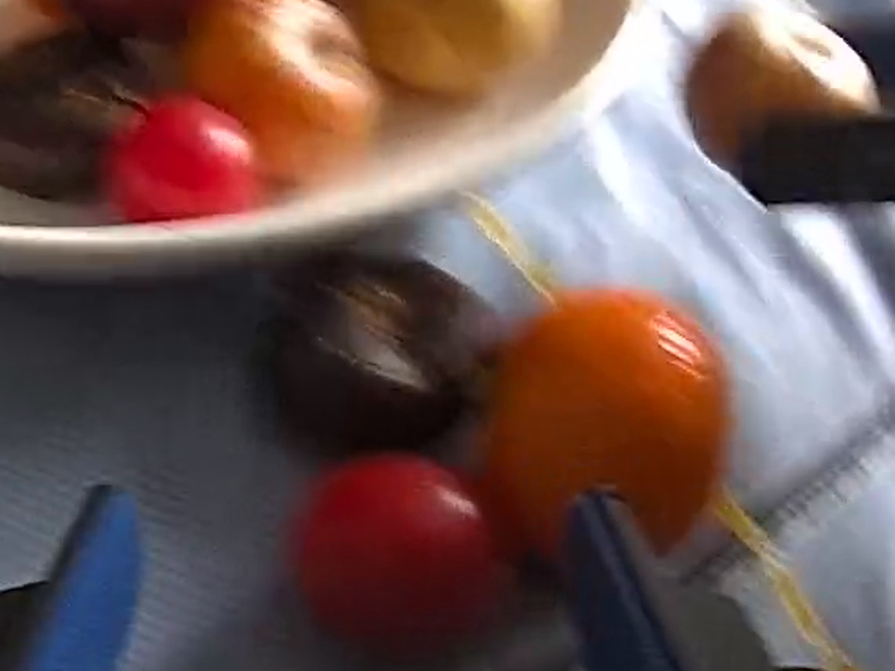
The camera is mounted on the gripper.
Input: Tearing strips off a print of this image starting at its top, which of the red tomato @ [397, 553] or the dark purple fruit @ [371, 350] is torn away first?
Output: the dark purple fruit
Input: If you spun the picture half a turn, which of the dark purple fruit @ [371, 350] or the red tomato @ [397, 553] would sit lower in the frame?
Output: the dark purple fruit
